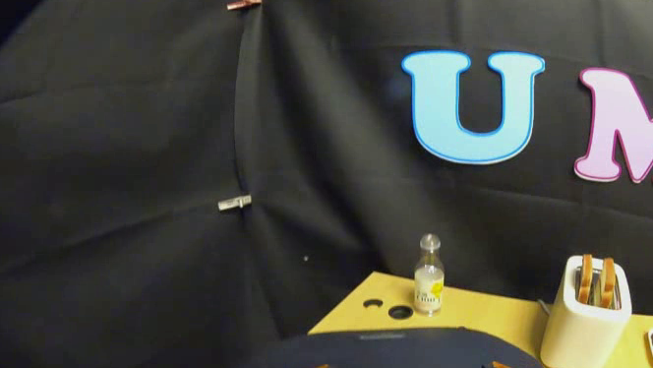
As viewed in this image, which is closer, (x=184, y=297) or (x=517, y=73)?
(x=517, y=73)

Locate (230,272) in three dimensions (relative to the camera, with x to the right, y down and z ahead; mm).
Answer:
(-316, 295, 931)

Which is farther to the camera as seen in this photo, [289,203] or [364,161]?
[289,203]

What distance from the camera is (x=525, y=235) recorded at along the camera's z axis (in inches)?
23.45

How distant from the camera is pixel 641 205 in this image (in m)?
0.424

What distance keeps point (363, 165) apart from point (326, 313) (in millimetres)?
571

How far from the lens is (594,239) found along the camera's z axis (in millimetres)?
497

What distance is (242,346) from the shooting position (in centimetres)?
91.2

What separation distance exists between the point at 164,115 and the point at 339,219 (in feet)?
1.989

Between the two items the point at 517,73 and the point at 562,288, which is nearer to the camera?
the point at 562,288

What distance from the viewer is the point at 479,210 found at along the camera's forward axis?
25.78 inches

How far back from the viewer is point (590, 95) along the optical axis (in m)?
0.479

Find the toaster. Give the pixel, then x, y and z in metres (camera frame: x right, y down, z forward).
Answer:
(586, 319), at (0.380, 0.220, 0.305)

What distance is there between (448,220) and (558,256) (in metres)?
0.284

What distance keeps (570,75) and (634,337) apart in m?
0.681

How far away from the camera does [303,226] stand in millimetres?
927

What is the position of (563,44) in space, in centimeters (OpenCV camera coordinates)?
(48.1, -39.4, 49.5)

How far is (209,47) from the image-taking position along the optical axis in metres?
0.853
